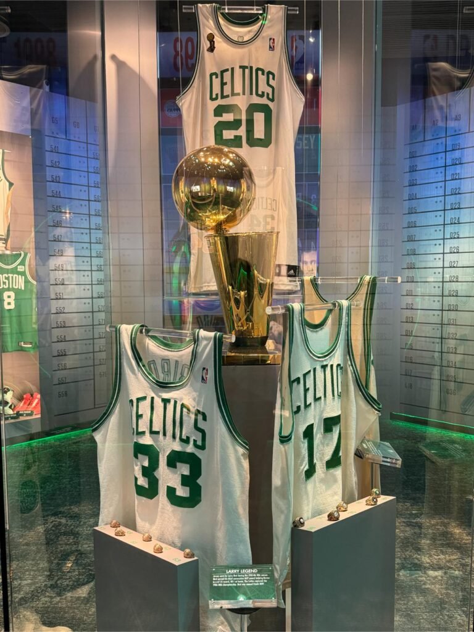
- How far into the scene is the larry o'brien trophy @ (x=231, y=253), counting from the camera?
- About 5.9 ft
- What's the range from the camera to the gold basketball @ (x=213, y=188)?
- About 5.8 ft
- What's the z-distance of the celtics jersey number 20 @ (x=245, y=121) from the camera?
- About 7.4 ft
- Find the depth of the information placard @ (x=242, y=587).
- About 5.3 ft
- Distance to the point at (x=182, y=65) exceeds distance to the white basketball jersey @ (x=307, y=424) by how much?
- About 1.5 ft
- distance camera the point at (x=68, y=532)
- About 7.1 ft
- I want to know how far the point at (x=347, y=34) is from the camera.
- About 7.1 ft
